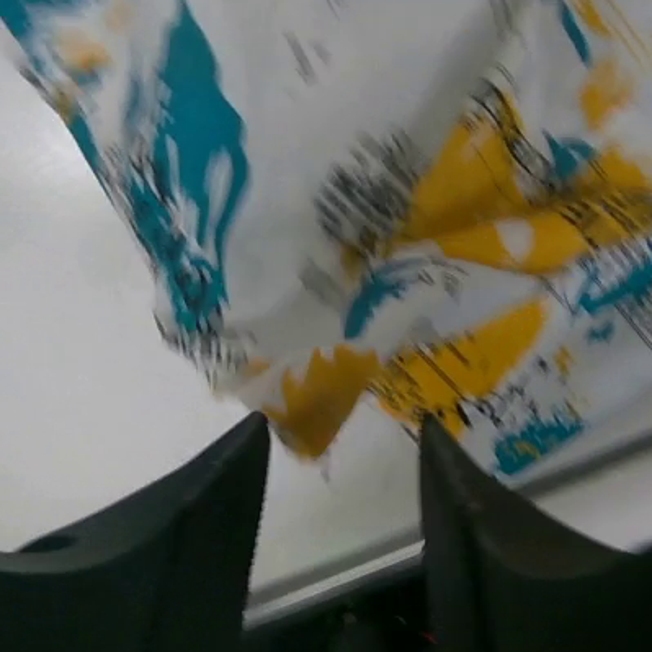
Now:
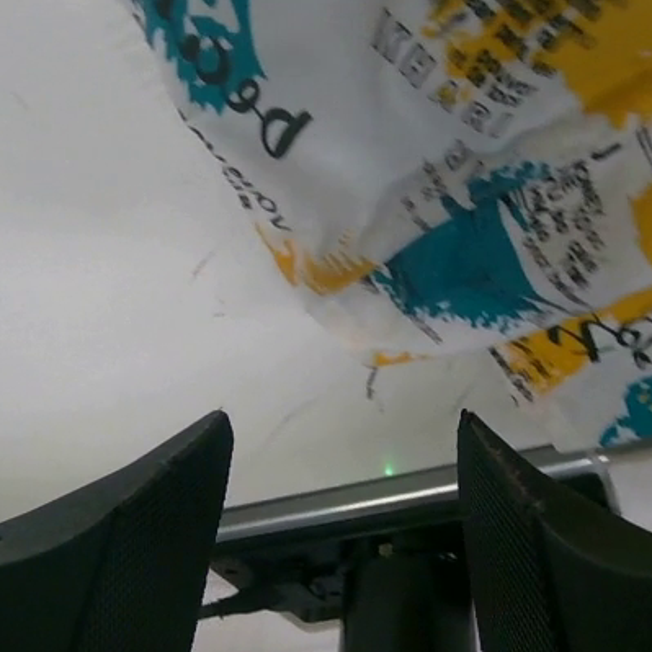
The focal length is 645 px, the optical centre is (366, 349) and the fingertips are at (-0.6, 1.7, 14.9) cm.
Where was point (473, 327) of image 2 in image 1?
[385, 402]
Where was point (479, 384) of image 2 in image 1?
[399, 458]
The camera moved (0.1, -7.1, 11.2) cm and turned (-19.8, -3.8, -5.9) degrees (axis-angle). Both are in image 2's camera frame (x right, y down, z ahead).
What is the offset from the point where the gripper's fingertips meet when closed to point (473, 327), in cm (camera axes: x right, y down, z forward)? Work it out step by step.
In image 1: (385, 402)
Lens distortion: small
Corrected for the turn = (385, 402) rotated by (19.8, 3.8, 5.9) degrees = (436, 179)
Disparity in y = 179 - 327 = -148 px
Pixels from centre = 179 - 349 = -170 px
Depth = (focal length × move down - pixels from centre × move ahead) / disparity = (645 × (-7.1) - (-170) × 11.2) / (-148) = (-4579.5 - (-1904)) / (-148) = -2675.5 / (-148) = 18.1 cm
Right of the camera = (x - centre x) × depth / focal length = (473 - 366) × 18.1 / 645 = 3.0 cm
Down from the camera = (y - centre y) × depth / focal length = (327 - 349) × 18.1 / 645 = -0.6 cm
Offset = (right, down, depth) - fingertips = (3.0, -0.6, 18.1) - (-0.6, 1.7, 14.9) = (3.6, -2.3, 3.2) cm
Between the fingers? no
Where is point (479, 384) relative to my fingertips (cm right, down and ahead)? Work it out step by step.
In image 1: (399, 458)
Lens distortion: small
Corrected for the turn = (399, 458) rotated by (19.8, 3.8, 5.9) degrees = (443, 238)
Disparity in y = 238 - 384 = -146 px
Pixels from centre = 238 - 349 = -111 px
Depth = (focal length × move down - pixels from centre × move ahead) / disparity = (645 × (-7.1) - (-111) × 11.2) / (-146) = (-4579.5 - (-1243.2)) / (-146) = -3336.3 / (-146) = 22.9 cm
Right of the camera = (x - centre x) × depth / focal length = (479 - 366) × 22.9 / 645 = 4.0 cm
Down from the camera = (y - centre y) × depth / focal length = (384 - 349) × 22.9 / 645 = 1.2 cm
Offset = (right, down, depth) - fingertips = (4.0, 1.2, 22.9) - (-0.6, 1.7, 14.9) = (4.6, -0.5, 8.0) cm
Between the fingers? no
